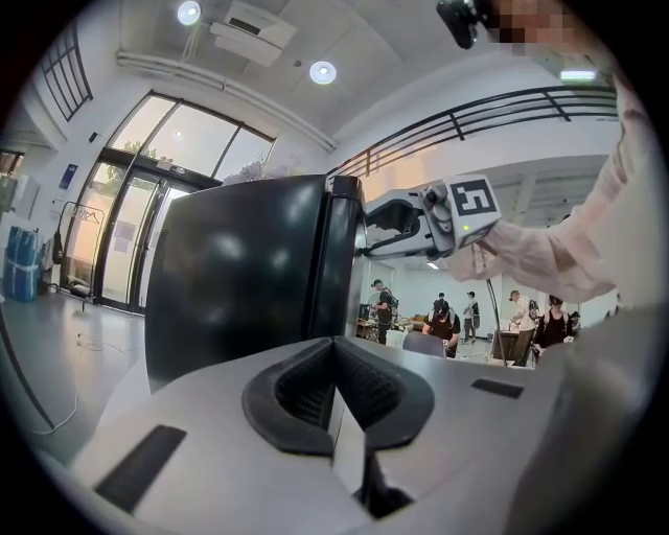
Query: How far away does the point at (228, 143) sit from the point where this was shot? Give it in mm.
Result: 2612
Query: Give me the depth of the point at (231, 188). Give it in mm.
Result: 193
Query: By how much does the camera's distance to the point at (441, 131) exceed its distance to the point at (208, 333)? Give it in mm.
Result: 1426
Query: Is the point at (230, 324) set back farther from the camera than the point at (441, 248)?
Result: no
Query: how far is it the point at (231, 188) to the point at (230, 324)
Give it in mm.
Result: 185
Query: the depth at the point at (306, 116)? Give it in mm.
Result: 3212
Query: How far would I have to move to get from the point at (441, 248) to the point at (306, 116) in a straight line? Give it in mm.
Result: 4918
Query: Can you measure the point at (208, 333) to the point at (441, 131)? Give it in mm.
Result: 2963
